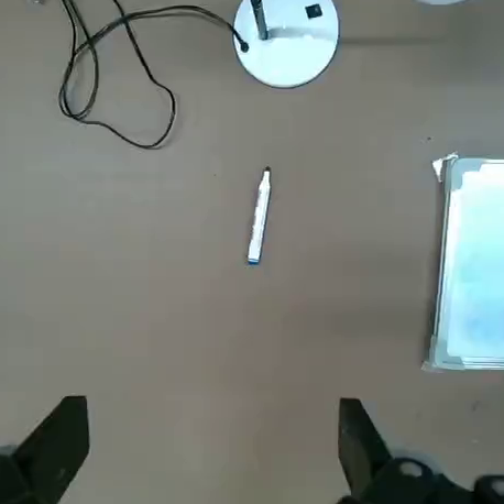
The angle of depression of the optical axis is 84 degrees.
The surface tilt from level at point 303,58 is 5 degrees.
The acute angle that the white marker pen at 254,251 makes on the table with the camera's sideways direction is 81 degrees.
